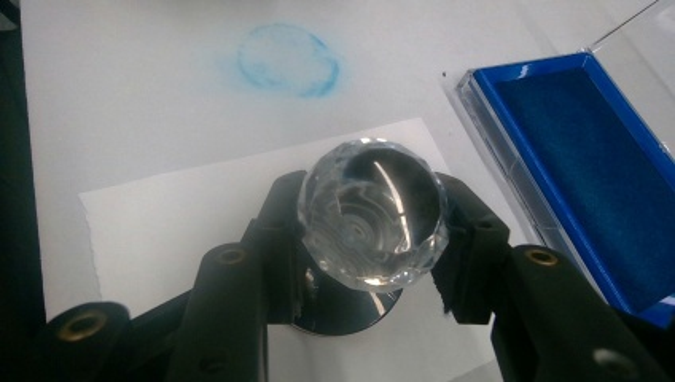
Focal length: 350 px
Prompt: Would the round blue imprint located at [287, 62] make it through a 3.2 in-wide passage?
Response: Yes.

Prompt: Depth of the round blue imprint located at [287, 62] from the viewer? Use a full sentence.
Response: Measured from the camera, the round blue imprint located at [287, 62] is 16.6 cm away.

